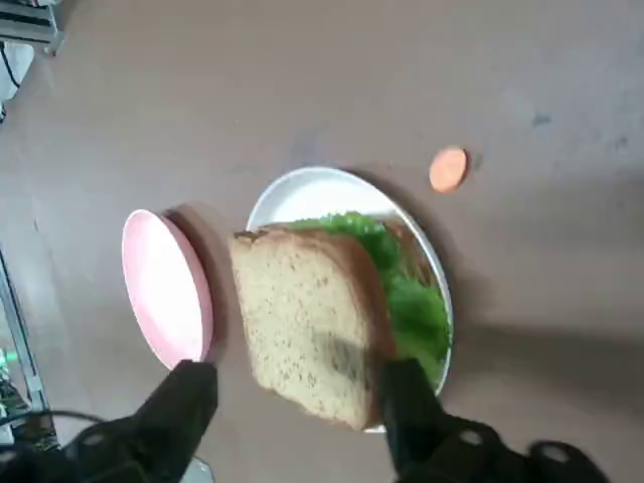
Point (x=148, y=204) vs point (x=524, y=81): how much deeper into the scene is the first? Answer in a sentence.
Point (x=148, y=204) is 31 cm farther back.

How far from the camera would you say the small orange scrap near (x=448, y=168) is? Tell me briefly.
Roughly 21 cm.

Which is closer to where the photo was taken from, point (x=363, y=111) or point (x=138, y=101)? Answer in a sentence.
Point (x=363, y=111) is closest.

What's the depth of point (x=296, y=68) in this frame? Answer in a sentence.
It's roughly 27 cm from the lens.

depth of point (x=54, y=292)
Answer in a sentence.
Point (x=54, y=292) sits about 101 cm away.

